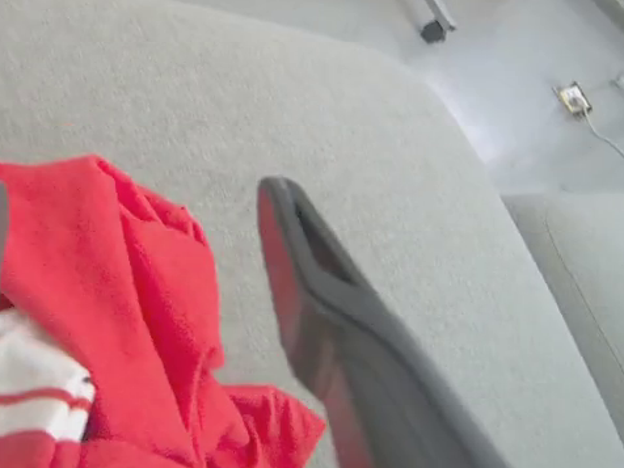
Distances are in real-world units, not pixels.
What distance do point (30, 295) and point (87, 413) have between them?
39 millimetres

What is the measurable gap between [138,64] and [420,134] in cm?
31.5

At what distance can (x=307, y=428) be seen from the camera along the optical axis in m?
0.317

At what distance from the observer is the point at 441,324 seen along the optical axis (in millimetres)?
491

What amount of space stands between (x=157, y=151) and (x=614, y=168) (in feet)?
7.388

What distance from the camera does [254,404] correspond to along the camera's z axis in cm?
30.0

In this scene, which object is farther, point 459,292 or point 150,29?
point 459,292

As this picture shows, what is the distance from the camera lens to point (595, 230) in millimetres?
909

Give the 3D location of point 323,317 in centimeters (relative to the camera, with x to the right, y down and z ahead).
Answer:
(0.1, 1.0, 8.4)

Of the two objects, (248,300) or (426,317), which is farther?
(426,317)

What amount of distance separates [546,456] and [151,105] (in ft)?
1.215

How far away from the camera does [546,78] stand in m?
2.354

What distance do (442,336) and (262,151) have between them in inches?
6.96

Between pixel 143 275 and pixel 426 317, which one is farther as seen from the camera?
pixel 426 317

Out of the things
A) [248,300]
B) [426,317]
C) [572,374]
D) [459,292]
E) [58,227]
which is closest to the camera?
[58,227]

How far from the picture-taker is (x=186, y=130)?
0.381 metres

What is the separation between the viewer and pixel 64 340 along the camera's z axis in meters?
0.186

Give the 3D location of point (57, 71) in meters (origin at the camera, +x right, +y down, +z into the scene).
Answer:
(-0.135, -0.089, 0.324)

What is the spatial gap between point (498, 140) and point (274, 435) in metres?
1.660

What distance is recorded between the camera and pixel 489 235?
0.626 metres

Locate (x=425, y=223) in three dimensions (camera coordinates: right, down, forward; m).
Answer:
(0.084, -0.011, 0.546)

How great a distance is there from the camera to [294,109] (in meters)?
0.485

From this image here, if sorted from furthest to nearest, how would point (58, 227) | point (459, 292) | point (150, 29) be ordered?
1. point (459, 292)
2. point (150, 29)
3. point (58, 227)
